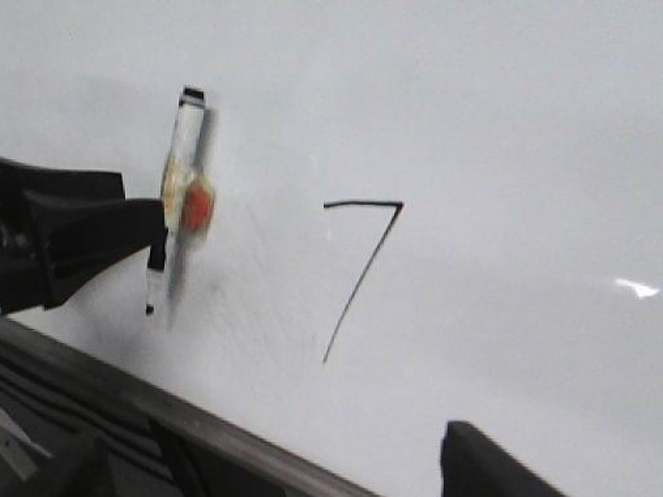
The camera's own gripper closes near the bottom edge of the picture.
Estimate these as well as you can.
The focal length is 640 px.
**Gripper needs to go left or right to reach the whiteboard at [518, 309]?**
Right!

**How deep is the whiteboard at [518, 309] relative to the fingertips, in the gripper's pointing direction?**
The whiteboard at [518, 309] is 17.5 cm ahead.

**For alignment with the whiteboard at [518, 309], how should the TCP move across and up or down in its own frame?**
You'd move 11.5 cm to the right and 3.7 cm down.

